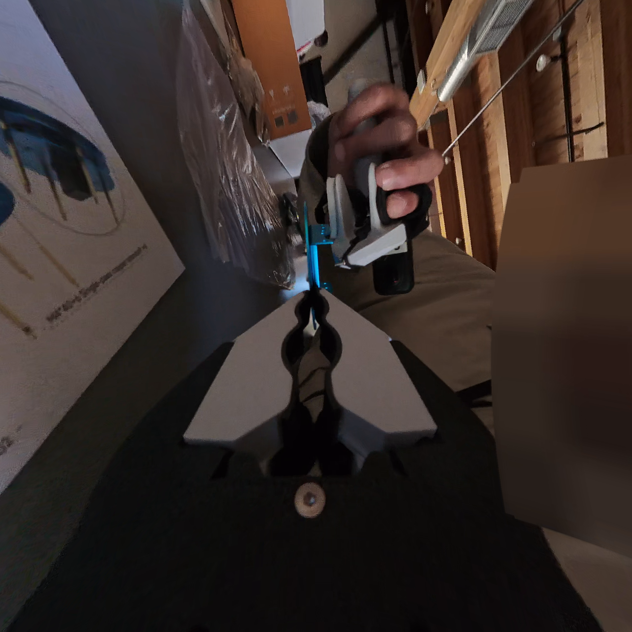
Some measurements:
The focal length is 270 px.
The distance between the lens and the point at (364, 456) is 71 mm.
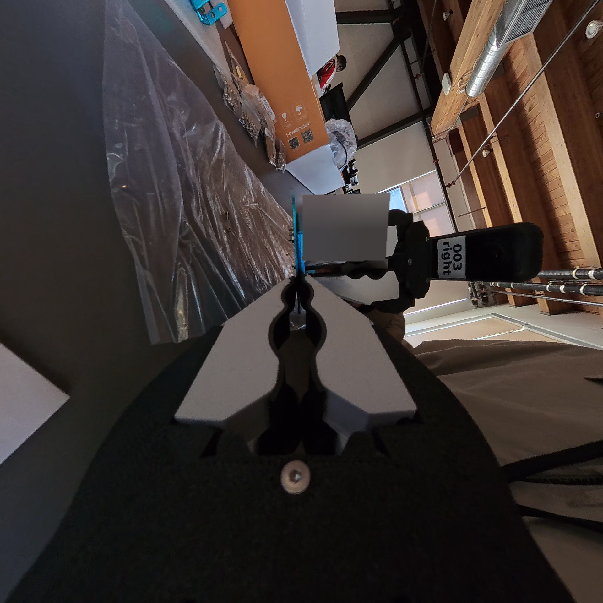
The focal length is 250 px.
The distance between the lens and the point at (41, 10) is 107 mm.
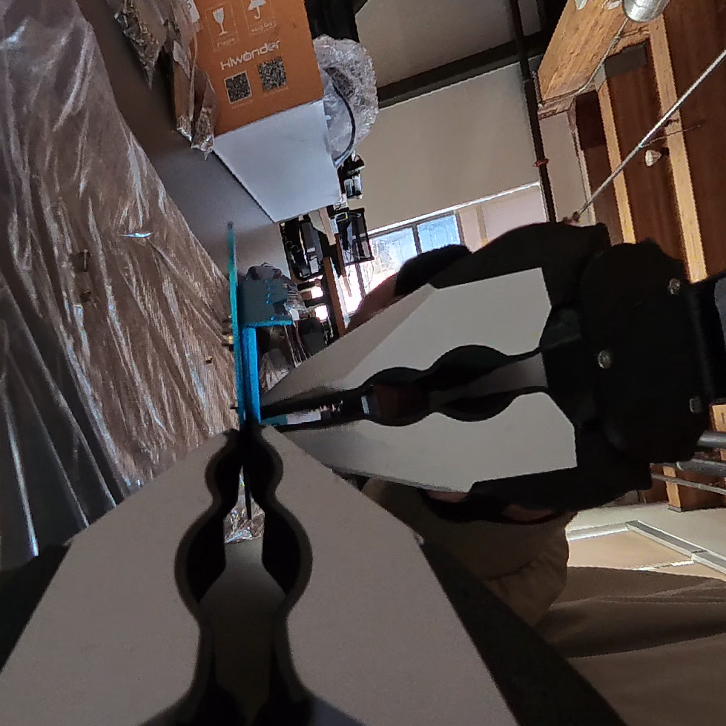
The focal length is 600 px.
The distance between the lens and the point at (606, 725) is 67 mm.
